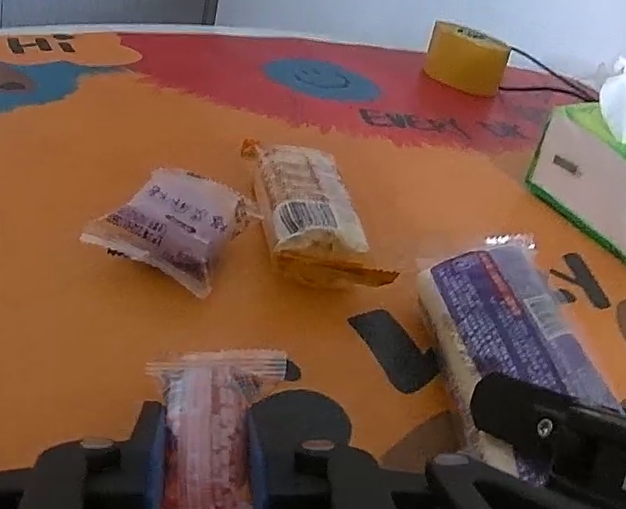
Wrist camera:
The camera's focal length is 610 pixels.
- Which has the larger distance to the camera, the orange biscuit pack near [309, 214] or the green tissue box near [617, 177]?
- That would be the green tissue box.
- Give me the range from the camera to point [469, 25].
- Roughly 40.8 inches.
- Which of point [283, 10] and the yellow tape roll near [465, 57] is the camera farther from?
- Point [283, 10], by depth.
- Guess how far the colourful orange mat near [17, 316] is from the lens.
- Approximately 7.5 inches.
- Find the depth of the small purple packet near [169, 226].
- It's roughly 8.4 inches from the lens.
- From this vantage point, how far off is point [118, 30]?
- Its depth is about 18.7 inches.
- Of the two, point [509, 432] and point [407, 413], which one is farther back?
- It's point [407, 413].
